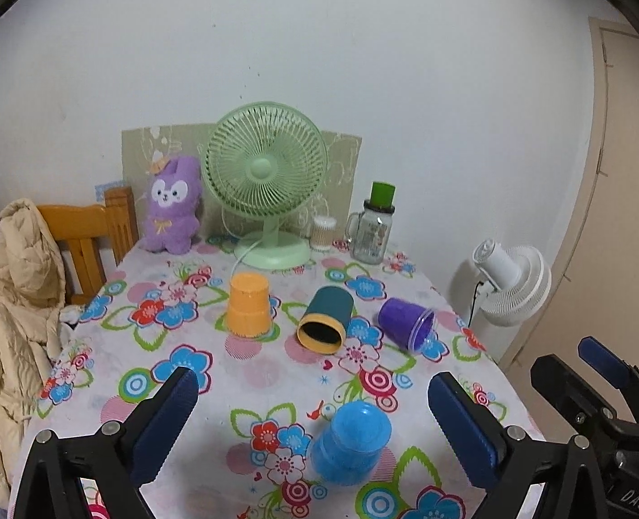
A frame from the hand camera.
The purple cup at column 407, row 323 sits 384 millimetres from the camera.
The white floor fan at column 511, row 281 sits 708 millimetres from the camera.
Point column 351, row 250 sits 708 millimetres from the camera.
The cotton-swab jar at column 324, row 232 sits 662 millimetres from the camera.
